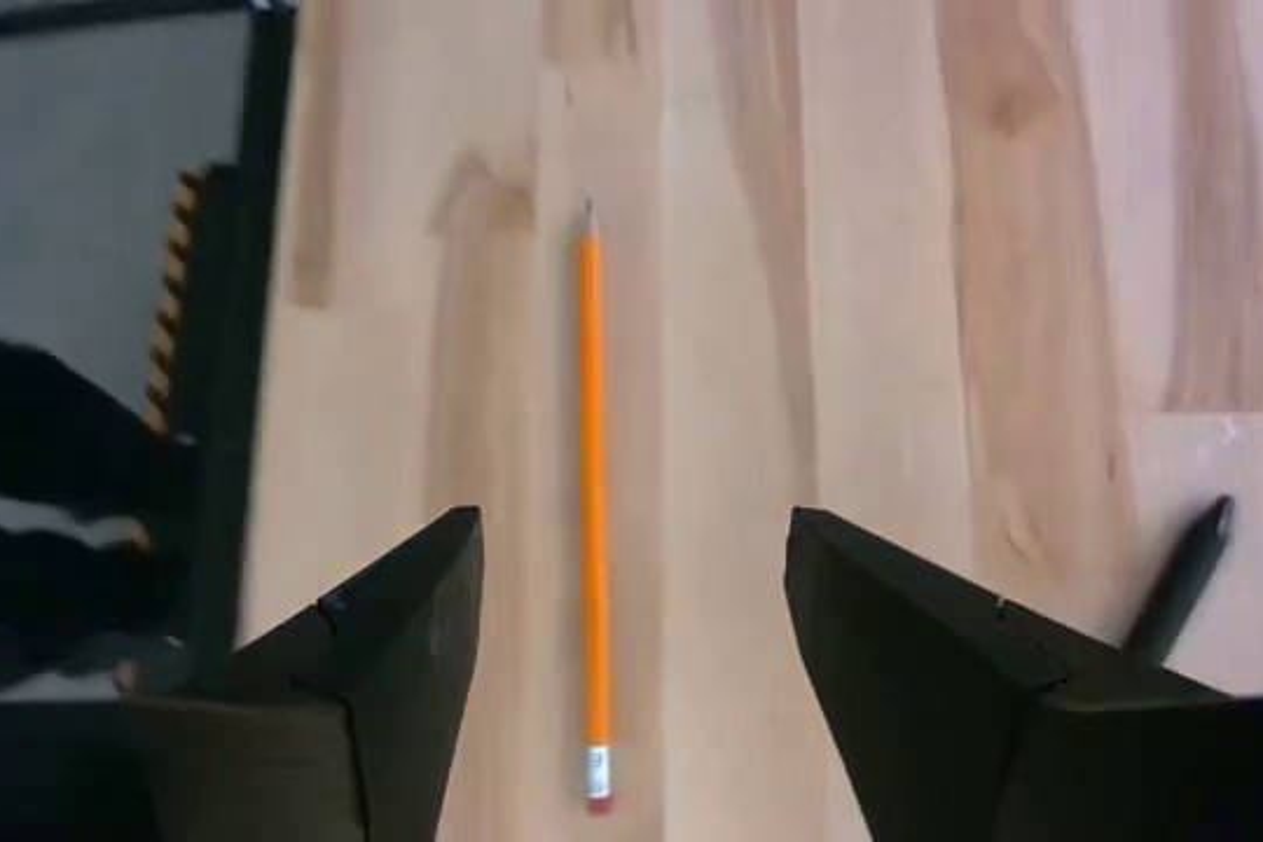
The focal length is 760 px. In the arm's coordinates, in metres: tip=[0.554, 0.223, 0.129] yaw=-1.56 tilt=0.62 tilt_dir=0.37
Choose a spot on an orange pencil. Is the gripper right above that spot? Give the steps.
Orange pencil: pixel (592, 501)
Going straight down, the gripper lands at: (713, 561)
Error right in the picture ≈ -0.038 m
Error up in the picture ≈ 0.018 m
Picture right, in the arm's axes = (cos(yaw), sin(yaw)) = (cos(-1.56), sin(-1.56)) = (0.011, -1.000)
Picture up, in the arm's axes = (-sin(yaw), cos(yaw)) = (1.000, 0.011)
Move = error right · picture right + error up · picture up = -0.038 · (0.011, -1.000) + 0.018 · (1.000, 0.011) = (0.018, 0.038) m
Goal = tip + move = (0.554, 0.223) + (0.018, 0.038) = (0.572, 0.261) m
Distance to move = √(0.018² + 0.038²) = 0.042 m
Lined up (within 0.02 m)? 0.042 ≥ 0.02, so no
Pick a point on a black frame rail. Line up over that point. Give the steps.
Black frame rail: pixel (260, 281)
Going straight down, the gripper lands at: (713, 561)
Error right in the picture ≈ -0.162 m
Error up in the picture ≈ 0.102 m
Picture right, in the arm's axes = (cos(yaw), sin(yaw)) = (cos(-1.56), sin(-1.56)) = (0.011, -1.000)
Picture up, in the arm's axes = (-sin(yaw), cos(yaw)) = (1.000, 0.011)
Move = error right · picture right + error up · picture up = -0.162 · (0.011, -1.000) + 0.102 · (1.000, 0.011) = (0.100, 0.163) m
Goal = tip + move = (0.554, 0.223) + (0.100, 0.163) = (0.654, 0.386) m
Distance to move = √(0.100² + 0.163²) = 0.191 m
Already lined up (within 0.02 m)? 0.191 ≥ 0.02, so no
